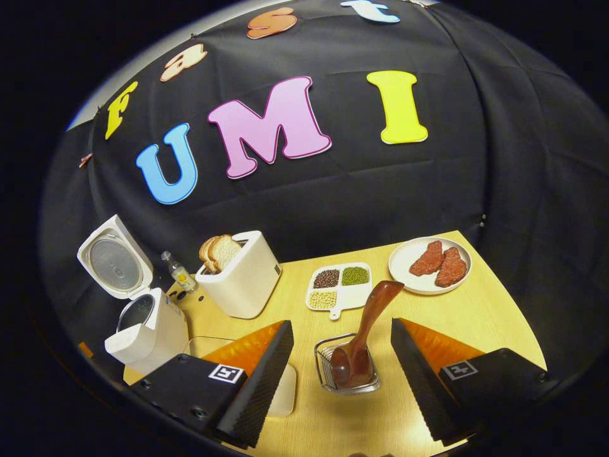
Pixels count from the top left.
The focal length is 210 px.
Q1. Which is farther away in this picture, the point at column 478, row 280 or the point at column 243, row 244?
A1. The point at column 243, row 244.

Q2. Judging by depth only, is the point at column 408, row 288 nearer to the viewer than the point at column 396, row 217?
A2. Yes.

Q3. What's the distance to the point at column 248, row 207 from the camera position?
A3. 690 millimetres.

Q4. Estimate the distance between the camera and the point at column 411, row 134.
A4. 513 millimetres.

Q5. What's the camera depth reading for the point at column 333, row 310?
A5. 395 millimetres.

